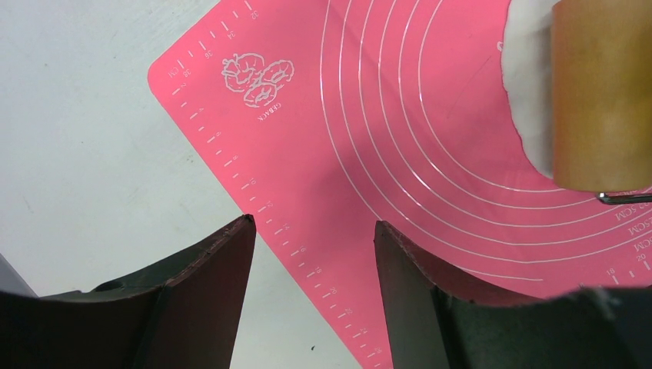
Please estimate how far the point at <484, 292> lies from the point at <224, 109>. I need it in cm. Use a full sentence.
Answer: distance from the point at <484, 292> to the point at <224, 109> is roughly 19.4 centimeters
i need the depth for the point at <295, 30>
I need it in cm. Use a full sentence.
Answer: The camera is separated from the point at <295, 30> by 20.2 centimeters.
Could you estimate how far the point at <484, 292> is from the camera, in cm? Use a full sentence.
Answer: The range from the camera to the point at <484, 292> is 7.1 centimeters.
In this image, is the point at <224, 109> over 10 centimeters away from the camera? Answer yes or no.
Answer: yes
